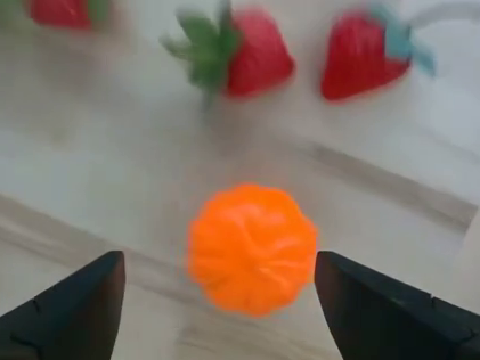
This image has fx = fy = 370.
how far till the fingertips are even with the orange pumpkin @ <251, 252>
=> 2.4 centimeters along the approach axis.
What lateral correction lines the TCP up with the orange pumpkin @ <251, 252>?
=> 0.9 centimeters right, more or less.
